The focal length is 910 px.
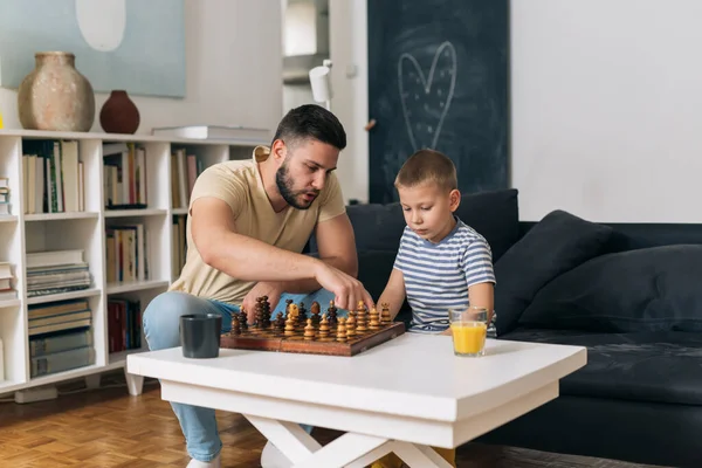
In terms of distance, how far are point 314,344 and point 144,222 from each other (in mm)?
2292

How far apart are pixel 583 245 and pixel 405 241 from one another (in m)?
0.74

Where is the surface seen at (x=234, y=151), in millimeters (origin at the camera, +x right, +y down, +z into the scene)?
(-539, -382, 4191)

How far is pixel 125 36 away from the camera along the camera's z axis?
393 cm

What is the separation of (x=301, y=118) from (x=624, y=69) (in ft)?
9.05

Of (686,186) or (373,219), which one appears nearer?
(373,219)

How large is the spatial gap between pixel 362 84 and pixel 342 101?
6.2 inches

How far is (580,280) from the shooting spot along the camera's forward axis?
9.27 feet

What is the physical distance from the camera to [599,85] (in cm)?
461

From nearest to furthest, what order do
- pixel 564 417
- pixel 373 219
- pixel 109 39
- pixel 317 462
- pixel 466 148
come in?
pixel 317 462, pixel 564 417, pixel 373 219, pixel 109 39, pixel 466 148

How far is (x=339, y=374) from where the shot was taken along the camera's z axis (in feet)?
5.06

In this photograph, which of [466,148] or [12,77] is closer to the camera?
[12,77]

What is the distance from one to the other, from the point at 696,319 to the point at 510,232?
727mm

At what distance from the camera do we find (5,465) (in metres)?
2.69

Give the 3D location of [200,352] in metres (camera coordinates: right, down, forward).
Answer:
(-0.28, 0.23, 1.72)

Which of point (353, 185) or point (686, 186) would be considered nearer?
point (686, 186)

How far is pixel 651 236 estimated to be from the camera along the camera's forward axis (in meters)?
3.00

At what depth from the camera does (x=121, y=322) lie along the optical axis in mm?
3729

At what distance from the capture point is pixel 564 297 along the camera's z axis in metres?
2.81

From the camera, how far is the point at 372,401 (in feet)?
4.68

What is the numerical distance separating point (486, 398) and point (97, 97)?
283cm

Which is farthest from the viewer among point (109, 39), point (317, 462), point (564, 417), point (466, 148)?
point (466, 148)

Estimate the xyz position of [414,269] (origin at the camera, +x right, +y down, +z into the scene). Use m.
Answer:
(0.17, 0.10, 2.44)
